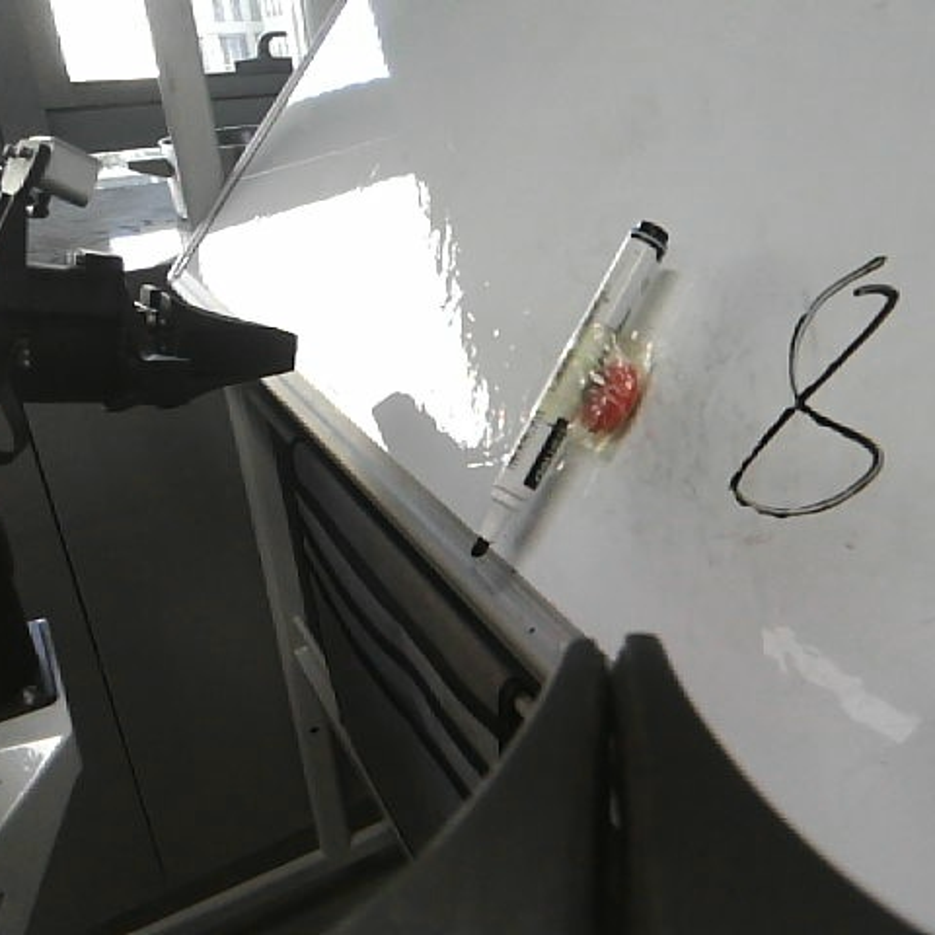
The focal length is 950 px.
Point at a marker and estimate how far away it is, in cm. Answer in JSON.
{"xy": [635, 263], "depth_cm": 35.4}
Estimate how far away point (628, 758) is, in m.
0.084
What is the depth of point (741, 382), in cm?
32.3
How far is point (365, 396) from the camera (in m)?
0.522
